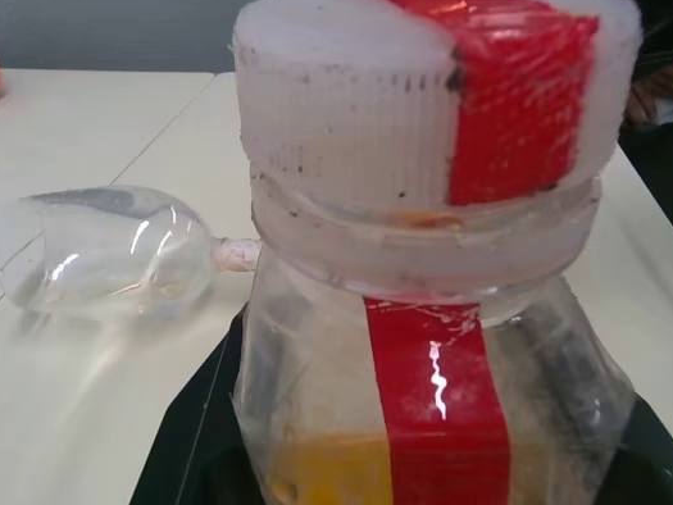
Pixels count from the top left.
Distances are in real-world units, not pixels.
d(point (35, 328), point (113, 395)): 7 centimeters
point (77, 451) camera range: 21 centimeters
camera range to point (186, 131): 49 centimeters
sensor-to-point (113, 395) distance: 23 centimeters
